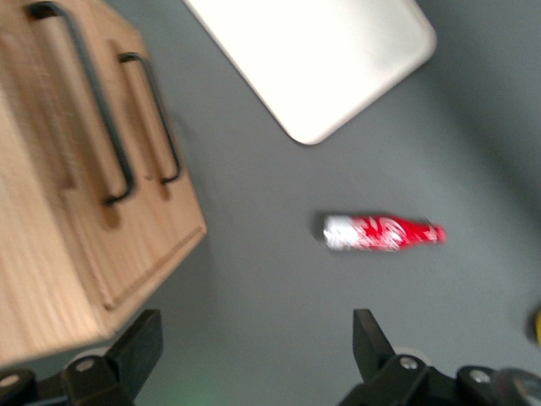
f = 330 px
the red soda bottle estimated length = 20.2 cm.
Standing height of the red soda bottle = 4.2 cm.
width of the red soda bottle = 5.7 cm.
